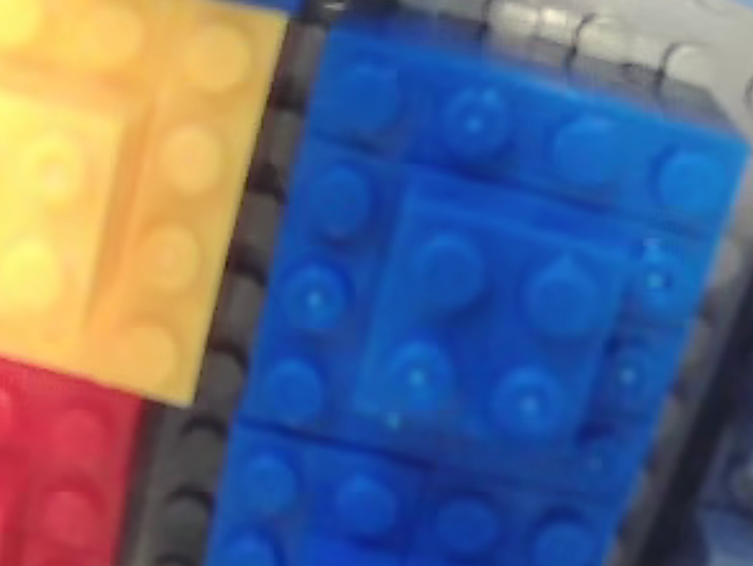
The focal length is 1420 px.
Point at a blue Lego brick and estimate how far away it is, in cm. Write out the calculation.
Location: (405, 90)
Edges: (320, 65), (739, 181)
Size in pixels = sqrt((739 - 320)^2 + (181 - 65)^2) = 435 px
Physical size ≈ 3.2 cm
Distance from the camera = focal length * physical size / size in pixels = 1420 * 3.2 / 435 = 10.4 cm
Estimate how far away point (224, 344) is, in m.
0.127
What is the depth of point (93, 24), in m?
0.093
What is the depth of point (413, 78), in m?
0.097
